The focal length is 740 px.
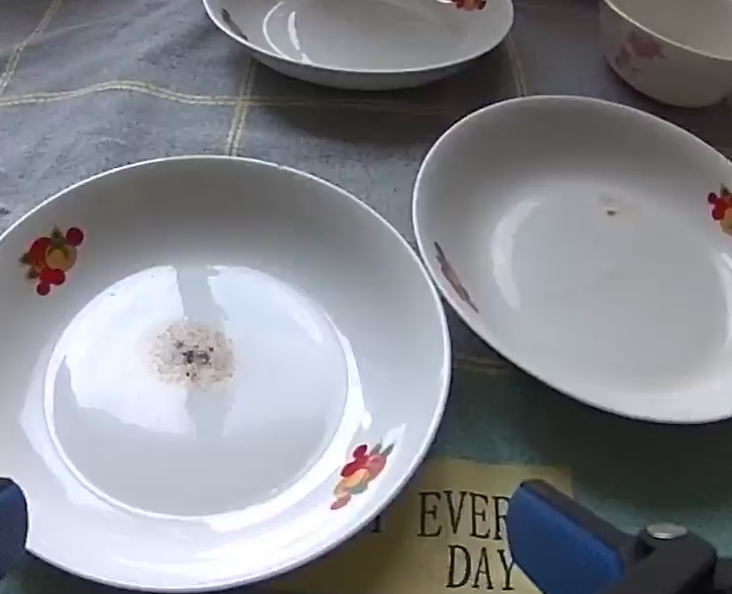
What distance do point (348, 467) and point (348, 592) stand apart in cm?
4.3

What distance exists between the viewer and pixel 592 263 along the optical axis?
325 mm

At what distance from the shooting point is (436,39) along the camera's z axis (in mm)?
429

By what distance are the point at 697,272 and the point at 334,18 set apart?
26.4 centimetres

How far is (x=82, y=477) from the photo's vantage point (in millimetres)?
240

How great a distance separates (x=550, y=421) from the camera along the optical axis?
10.90 inches

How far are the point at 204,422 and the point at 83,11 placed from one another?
12.74 inches

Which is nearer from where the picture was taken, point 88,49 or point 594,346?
point 594,346

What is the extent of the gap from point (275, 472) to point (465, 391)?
81mm

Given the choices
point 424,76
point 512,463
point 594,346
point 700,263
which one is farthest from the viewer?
point 424,76

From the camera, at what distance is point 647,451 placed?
271 millimetres

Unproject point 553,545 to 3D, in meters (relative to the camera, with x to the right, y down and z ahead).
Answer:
(0.034, 0.044, 0.123)

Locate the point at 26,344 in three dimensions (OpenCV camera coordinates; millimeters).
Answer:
(-132, 18, 264)

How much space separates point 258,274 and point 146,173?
0.07 m

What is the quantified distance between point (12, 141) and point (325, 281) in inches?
7.69

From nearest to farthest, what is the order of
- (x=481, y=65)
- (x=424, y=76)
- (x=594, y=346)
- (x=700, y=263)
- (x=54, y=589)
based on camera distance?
(x=54, y=589) → (x=594, y=346) → (x=700, y=263) → (x=424, y=76) → (x=481, y=65)

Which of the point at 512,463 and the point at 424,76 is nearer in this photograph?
the point at 512,463

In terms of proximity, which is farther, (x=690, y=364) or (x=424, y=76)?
(x=424, y=76)

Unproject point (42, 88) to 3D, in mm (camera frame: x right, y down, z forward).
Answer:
(-184, -122, 382)

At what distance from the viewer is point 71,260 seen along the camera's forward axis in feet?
0.95

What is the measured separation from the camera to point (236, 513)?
0.787 feet

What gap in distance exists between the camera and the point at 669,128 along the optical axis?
349 mm

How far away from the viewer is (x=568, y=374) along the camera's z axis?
0.28m
